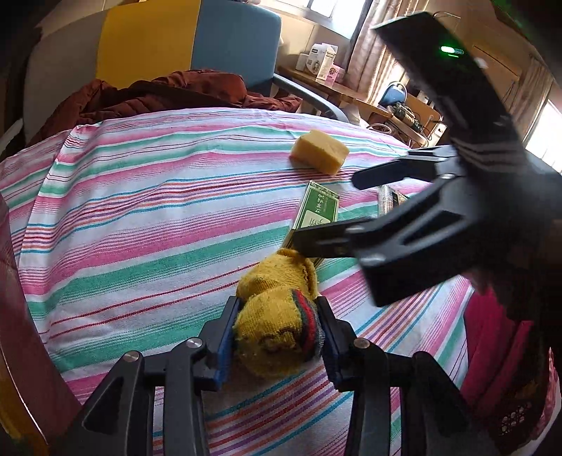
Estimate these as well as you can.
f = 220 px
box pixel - (316,207)
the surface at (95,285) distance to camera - 10.0cm
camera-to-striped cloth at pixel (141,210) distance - 14.5cm
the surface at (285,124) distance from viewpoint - 32.2cm
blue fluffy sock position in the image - not in frame
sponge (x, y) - (320,154)
